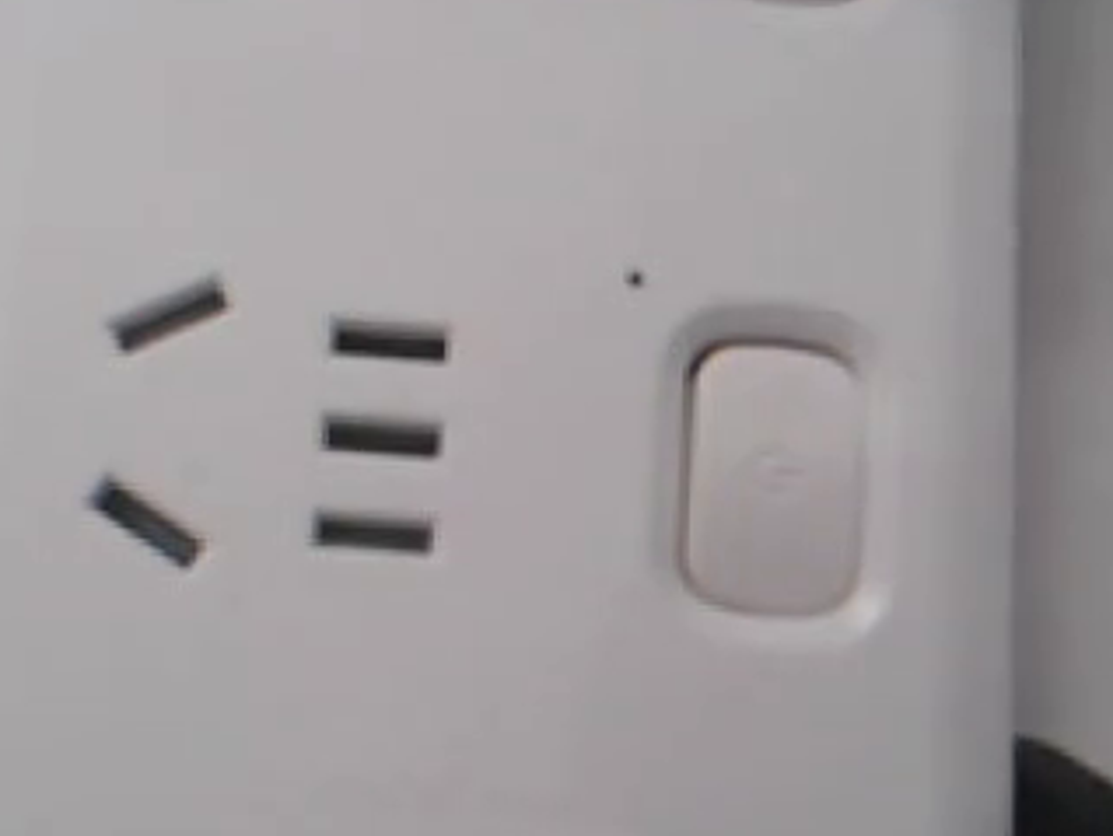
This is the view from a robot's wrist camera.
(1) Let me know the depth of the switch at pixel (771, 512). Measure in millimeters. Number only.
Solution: 109
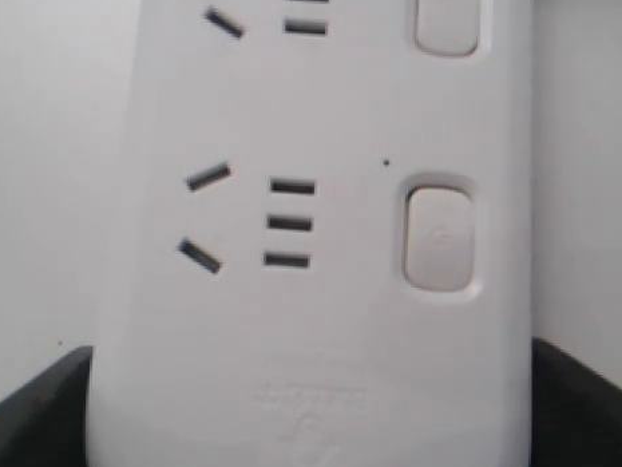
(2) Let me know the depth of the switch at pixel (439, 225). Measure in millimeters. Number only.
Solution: 110
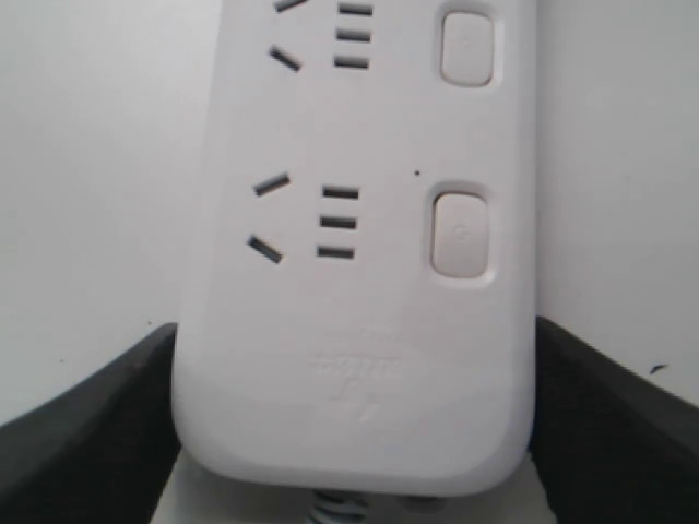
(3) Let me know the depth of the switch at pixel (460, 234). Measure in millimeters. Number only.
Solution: 109
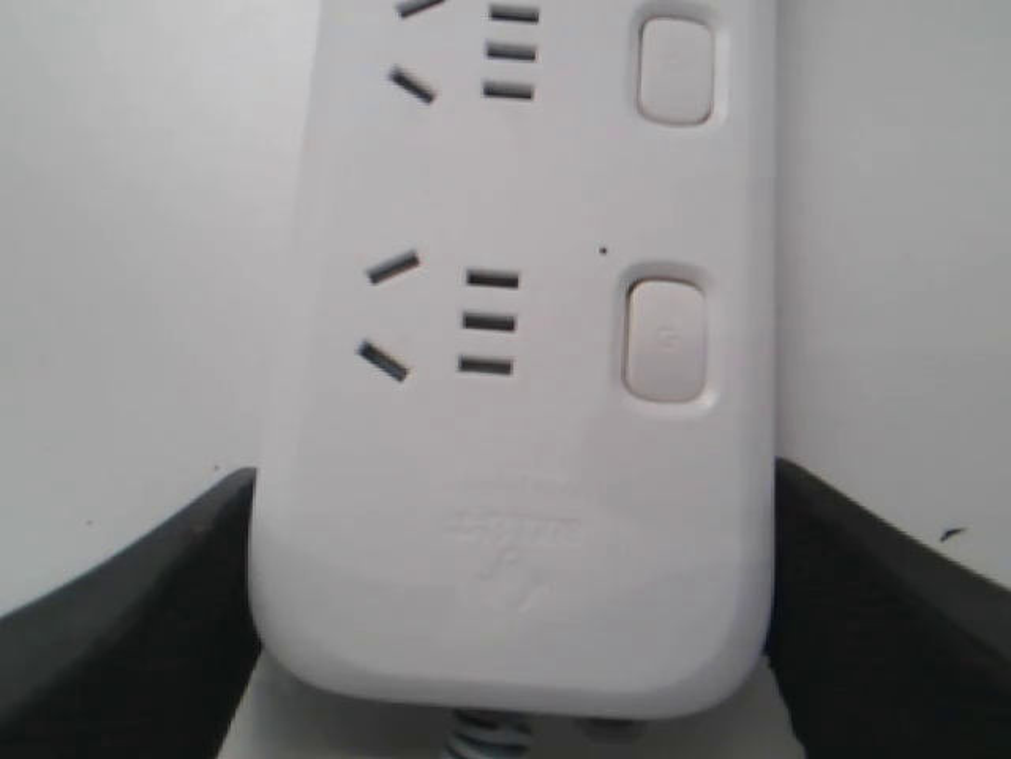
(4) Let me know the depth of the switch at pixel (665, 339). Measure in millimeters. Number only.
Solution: 109
